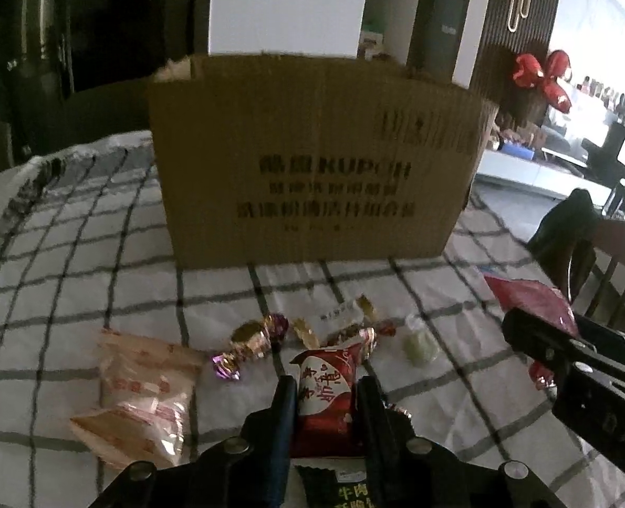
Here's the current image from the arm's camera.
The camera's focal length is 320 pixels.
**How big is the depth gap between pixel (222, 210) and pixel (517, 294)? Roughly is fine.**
around 7 centimeters

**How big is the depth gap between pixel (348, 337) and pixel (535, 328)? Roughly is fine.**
around 7 centimeters

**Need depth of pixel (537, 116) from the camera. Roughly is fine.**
around 198 centimeters

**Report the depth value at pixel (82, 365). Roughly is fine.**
around 17 centimeters

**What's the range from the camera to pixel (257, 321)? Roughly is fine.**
around 20 centimeters

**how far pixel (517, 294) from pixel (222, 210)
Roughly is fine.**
around 19 centimeters

